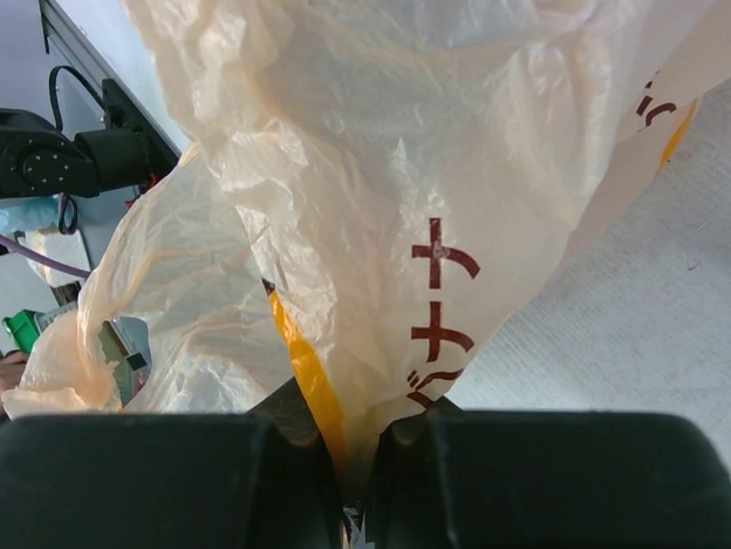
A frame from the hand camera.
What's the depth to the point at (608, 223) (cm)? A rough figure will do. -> 19 cm
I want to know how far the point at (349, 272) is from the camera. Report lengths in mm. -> 88 mm
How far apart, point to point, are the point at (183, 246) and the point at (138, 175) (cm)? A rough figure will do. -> 31 cm
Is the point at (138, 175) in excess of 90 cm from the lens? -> nope
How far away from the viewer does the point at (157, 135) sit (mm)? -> 481 mm
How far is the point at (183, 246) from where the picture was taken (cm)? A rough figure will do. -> 23 cm
